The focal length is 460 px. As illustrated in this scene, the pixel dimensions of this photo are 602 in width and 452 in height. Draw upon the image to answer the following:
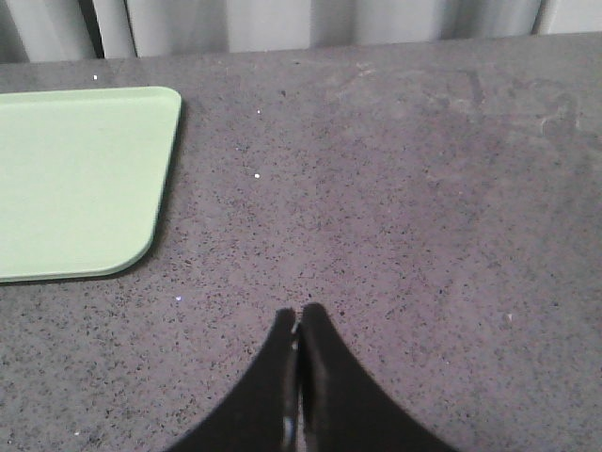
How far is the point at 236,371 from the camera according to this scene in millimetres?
296

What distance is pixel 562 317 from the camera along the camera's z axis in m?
0.318

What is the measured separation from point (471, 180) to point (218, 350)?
0.267 meters

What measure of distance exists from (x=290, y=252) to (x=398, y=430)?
300 mm

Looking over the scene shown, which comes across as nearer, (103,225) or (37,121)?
(103,225)

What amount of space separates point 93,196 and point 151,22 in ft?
0.940

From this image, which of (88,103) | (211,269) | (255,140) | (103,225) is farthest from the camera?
(88,103)

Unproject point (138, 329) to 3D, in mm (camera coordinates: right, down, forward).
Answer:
(-109, 78, 319)

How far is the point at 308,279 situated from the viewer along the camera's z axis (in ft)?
1.133

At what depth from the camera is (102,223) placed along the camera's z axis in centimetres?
38.7

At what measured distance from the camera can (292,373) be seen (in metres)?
0.084

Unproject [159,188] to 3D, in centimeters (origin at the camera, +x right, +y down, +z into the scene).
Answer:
(-12.0, -2.3, 40.1)

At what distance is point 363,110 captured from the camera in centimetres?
50.5

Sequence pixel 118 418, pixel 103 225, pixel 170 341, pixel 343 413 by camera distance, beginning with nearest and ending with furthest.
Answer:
1. pixel 343 413
2. pixel 118 418
3. pixel 170 341
4. pixel 103 225

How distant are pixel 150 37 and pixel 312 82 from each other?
0.732 feet

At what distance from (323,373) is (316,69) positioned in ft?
1.753

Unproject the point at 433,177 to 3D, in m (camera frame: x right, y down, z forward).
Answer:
(0.123, -0.034, 0.423)

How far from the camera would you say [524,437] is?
0.264m

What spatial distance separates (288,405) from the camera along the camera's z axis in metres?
0.074

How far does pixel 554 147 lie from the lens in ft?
1.479

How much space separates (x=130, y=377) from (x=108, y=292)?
0.072 m

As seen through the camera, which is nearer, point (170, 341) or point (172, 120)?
point (170, 341)

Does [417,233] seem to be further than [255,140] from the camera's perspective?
No
